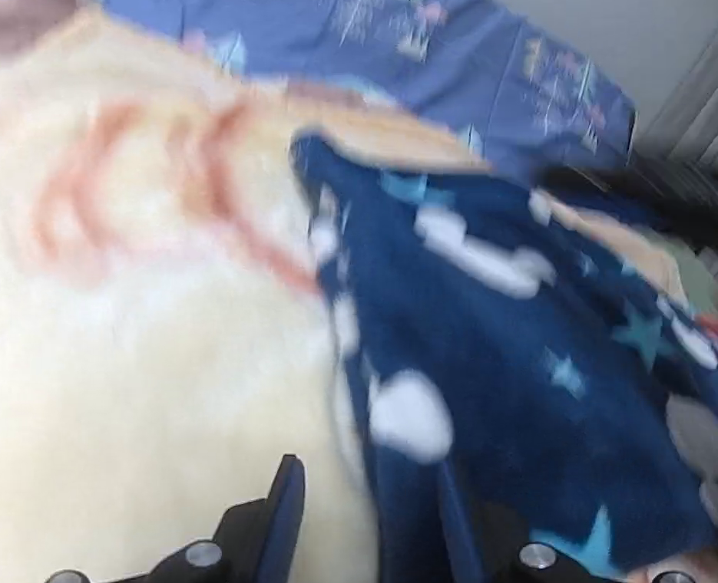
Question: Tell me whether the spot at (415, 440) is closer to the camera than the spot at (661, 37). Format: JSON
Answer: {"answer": true}

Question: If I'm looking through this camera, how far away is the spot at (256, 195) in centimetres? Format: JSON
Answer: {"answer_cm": 28.4}

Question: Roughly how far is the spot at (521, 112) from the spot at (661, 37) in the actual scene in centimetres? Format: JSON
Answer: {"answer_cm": 81.0}

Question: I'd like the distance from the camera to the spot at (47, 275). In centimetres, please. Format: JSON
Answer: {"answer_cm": 16.1}

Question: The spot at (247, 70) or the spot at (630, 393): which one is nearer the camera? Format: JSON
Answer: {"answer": "spot at (630, 393)"}

